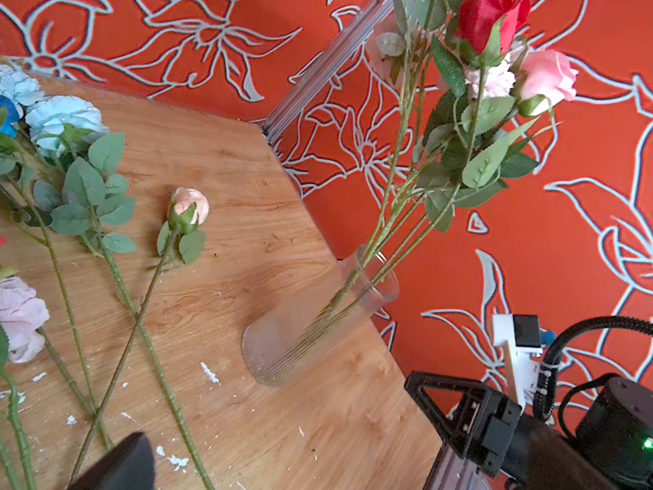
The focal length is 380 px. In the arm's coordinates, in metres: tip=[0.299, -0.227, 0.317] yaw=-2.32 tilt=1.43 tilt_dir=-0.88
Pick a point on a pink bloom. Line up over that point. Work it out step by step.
Pink bloom: pixel (546, 67)
Where the gripper would land: below the picture
Gap right in the picture ≈ 0.163 m
Gap up in the picture ≈ 0.350 m
Picture right, in the arm's axes = (cos(yaw), sin(yaw)) = (cos(-2.32), sin(-2.32)) = (-0.681, -0.732)
Picture up, in the arm's axes = (-sin(yaw), cos(yaw)) = (0.732, -0.681)
Move = gap right × picture right + gap up × picture up = 0.163 × (-0.681, -0.732) + 0.350 × (0.732, -0.681) = (0.145, -0.358) m
Goal = tip + move = (0.299, -0.227) + (0.145, -0.358) = (0.444, -0.585) m
Distance to move = √(0.145² + (-0.358)²) = 0.386 m
Lined up before moving (within 0.02 m)? 0.386 ≥ 0.02, so no
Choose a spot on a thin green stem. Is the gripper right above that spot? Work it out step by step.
Thin green stem: pixel (113, 266)
Where the gripper would land: below the picture
Gap right in the picture ≈ -0.048 m
Gap up in the picture ≈ 0.256 m
Picture right, in the arm's axes = (cos(yaw), sin(yaw)) = (cos(-2.32), sin(-2.32)) = (-0.681, -0.732)
Picture up, in the arm's axes = (-sin(yaw), cos(yaw)) = (0.732, -0.681)
Move = gap right × picture right + gap up × picture up = -0.048 × (-0.681, -0.732) + 0.256 × (0.732, -0.681) = (0.220, -0.139) m
Goal = tip + move = (0.299, -0.227) + (0.220, -0.139) = (0.519, -0.366) m
Distance to move = √(0.220² + (-0.139)²) = 0.260 m
Lined up (within 0.02 m)? 0.260 ≥ 0.02, so no
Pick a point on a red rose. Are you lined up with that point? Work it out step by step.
Red rose: pixel (485, 8)
Where the gripper would land: below the picture
Gap right in the picture ≈ 0.066 m
Gap up in the picture ≈ 0.321 m
Picture right, in the arm's axes = (cos(yaw), sin(yaw)) = (cos(-2.32), sin(-2.32)) = (-0.681, -0.732)
Picture up, in the arm's axes = (-sin(yaw), cos(yaw)) = (0.732, -0.681)
Move = gap right × picture right + gap up × picture up = 0.066 × (-0.681, -0.732) + 0.321 × (0.732, -0.681) = (0.190, -0.267) m
Goal = tip + move = (0.299, -0.227) + (0.190, -0.267) = (0.489, -0.494) m
Distance to move = √(0.190² + (-0.267)²) = 0.328 m
Lined up (within 0.02 m)? 0.328 ≥ 0.02, so no
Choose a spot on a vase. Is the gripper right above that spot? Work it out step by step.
Vase: pixel (314, 319)
Where the gripper would land: below the picture
Gap right in the picture ≈ 0.153 m
Gap up in the picture ≈ 0.249 m
Picture right, in the arm's axes = (cos(yaw), sin(yaw)) = (cos(-2.32), sin(-2.32)) = (-0.681, -0.732)
Picture up, in the arm's axes = (-sin(yaw), cos(yaw)) = (0.732, -0.681)
Move = gap right × picture right + gap up × picture up = 0.153 × (-0.681, -0.732) + 0.249 × (0.732, -0.681) = (0.078, -0.282) m
Goal = tip + move = (0.299, -0.227) + (0.078, -0.282) = (0.377, -0.509) m
Distance to move = √(0.078² + (-0.282)²) = 0.293 m
Lined up (within 0.02 m)? 0.293 ≥ 0.02, so no
